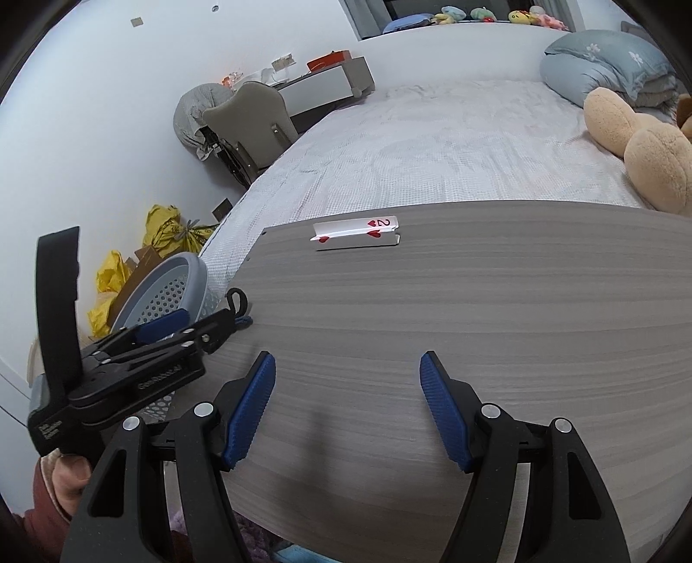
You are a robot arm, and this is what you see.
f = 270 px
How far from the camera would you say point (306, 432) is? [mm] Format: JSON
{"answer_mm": 160}
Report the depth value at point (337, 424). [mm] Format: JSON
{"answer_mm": 157}
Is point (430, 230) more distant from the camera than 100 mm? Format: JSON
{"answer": true}
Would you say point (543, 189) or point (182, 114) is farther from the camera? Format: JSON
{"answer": "point (182, 114)"}
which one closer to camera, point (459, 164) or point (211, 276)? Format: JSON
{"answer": "point (459, 164)"}
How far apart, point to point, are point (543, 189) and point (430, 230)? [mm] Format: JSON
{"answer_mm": 315}
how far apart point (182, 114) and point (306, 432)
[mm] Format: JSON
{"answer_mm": 1711}
